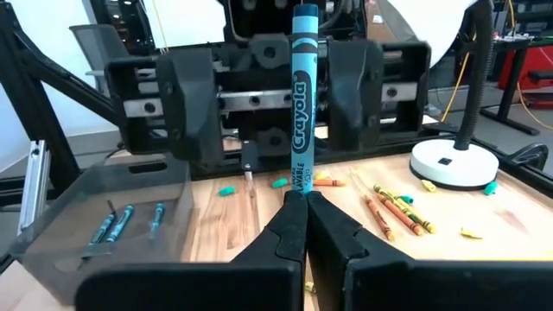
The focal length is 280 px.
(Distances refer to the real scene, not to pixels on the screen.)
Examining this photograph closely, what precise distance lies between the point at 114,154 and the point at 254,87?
58.3cm

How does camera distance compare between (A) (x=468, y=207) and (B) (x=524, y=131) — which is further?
(B) (x=524, y=131)

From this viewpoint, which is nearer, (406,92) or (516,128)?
(406,92)

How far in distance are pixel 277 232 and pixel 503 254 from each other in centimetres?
35.7

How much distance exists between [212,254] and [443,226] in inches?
11.52

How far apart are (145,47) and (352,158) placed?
321.6cm

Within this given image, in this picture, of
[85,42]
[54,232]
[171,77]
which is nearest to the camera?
[171,77]

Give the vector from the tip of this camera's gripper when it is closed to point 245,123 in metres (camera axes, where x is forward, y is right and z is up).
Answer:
(0.066, -0.033, 0.038)

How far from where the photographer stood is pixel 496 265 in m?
0.035

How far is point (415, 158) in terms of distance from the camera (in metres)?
0.468

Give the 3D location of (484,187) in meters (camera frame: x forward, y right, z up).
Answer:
(0.419, 0.305, -0.050)

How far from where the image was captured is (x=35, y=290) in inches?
12.17

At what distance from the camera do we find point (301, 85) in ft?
0.320

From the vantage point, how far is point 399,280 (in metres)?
0.039

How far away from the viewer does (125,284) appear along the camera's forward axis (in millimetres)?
34

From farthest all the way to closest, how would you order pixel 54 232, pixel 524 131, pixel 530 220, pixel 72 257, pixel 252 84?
pixel 524 131
pixel 530 220
pixel 54 232
pixel 72 257
pixel 252 84

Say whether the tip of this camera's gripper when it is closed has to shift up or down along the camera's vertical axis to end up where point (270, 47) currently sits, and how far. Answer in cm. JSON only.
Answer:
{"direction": "up", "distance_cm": 7.9}

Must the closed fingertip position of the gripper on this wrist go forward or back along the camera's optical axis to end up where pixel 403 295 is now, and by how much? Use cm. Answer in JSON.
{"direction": "back", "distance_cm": 7.1}

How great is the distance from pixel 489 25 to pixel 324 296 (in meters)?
0.469

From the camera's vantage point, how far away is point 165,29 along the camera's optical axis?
99.83 inches

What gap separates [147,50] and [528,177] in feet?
11.200

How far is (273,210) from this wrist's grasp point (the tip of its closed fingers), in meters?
0.309

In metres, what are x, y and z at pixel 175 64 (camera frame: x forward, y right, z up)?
(0.133, -0.051, 0.043)

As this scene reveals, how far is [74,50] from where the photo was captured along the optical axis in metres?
2.823

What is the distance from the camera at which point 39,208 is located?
41.1cm

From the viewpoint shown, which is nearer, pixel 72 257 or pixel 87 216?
pixel 72 257

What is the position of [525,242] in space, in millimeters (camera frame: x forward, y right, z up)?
(322, 283, -102)
